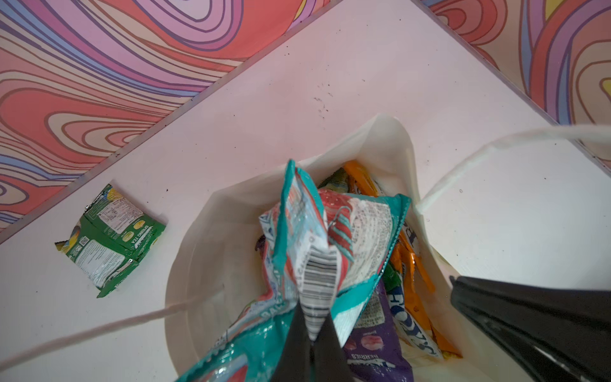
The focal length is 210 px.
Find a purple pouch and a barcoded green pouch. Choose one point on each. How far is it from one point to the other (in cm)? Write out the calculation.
Purple pouch: at (372, 348), depth: about 19.4 cm
Barcoded green pouch: at (115, 232), depth: about 36.8 cm
Offset in the image plane: about 39.5 cm
Depth offset = 36.8 - 19.4 = 17.4 cm
Straight-line distance = sqrt(offset in the image plane^2 + depth offset^2) = sqrt(39.5^2 + 17.4^2) = 43.2 cm
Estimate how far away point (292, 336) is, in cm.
7.0
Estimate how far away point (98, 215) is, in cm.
37.8
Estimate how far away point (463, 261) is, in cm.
35.3
